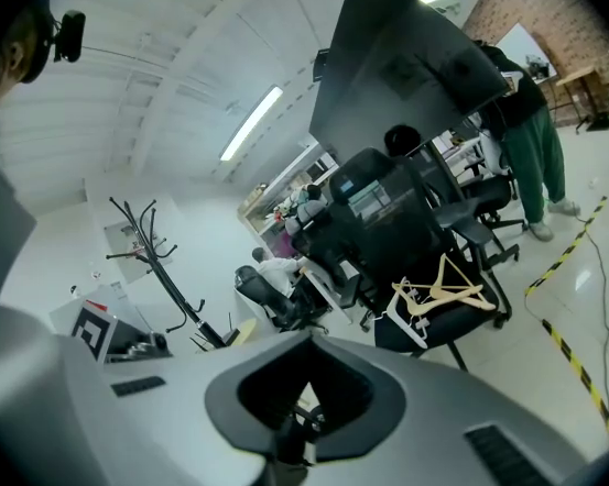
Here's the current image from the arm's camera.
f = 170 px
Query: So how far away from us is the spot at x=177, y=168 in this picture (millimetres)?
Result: ~2059 millimetres.
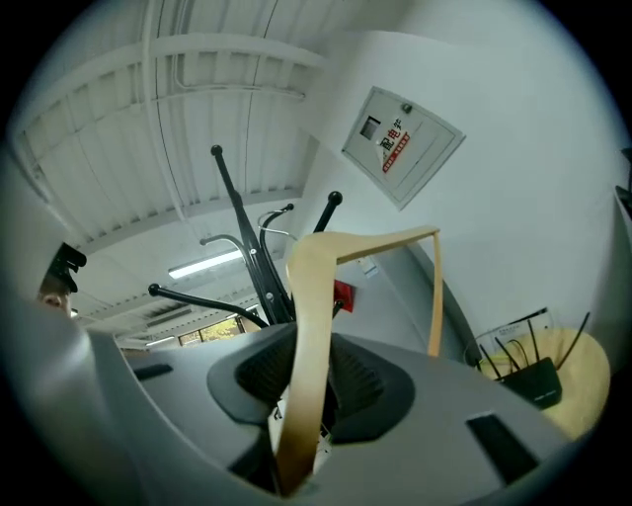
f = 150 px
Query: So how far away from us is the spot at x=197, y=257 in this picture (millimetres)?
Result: ~2045 millimetres.
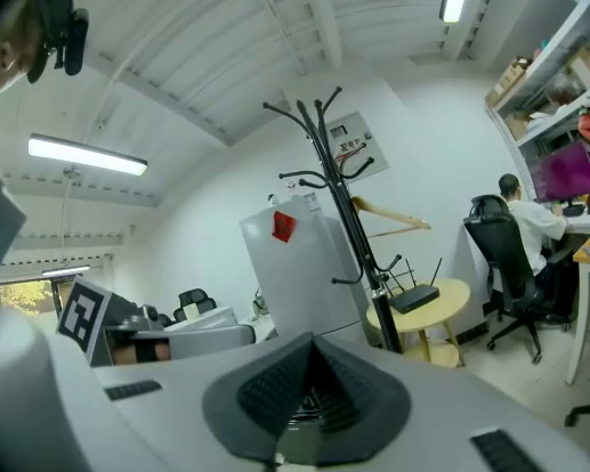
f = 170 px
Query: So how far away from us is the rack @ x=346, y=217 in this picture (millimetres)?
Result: ~525 millimetres.
